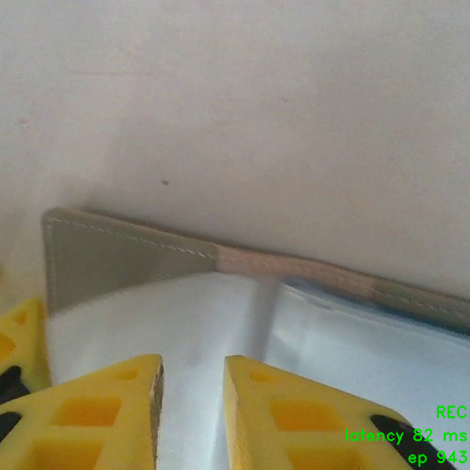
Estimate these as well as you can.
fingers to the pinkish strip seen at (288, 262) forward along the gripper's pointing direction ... 2.7 cm.
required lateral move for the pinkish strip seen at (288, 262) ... Right.
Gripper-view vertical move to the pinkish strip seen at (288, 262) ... Up.
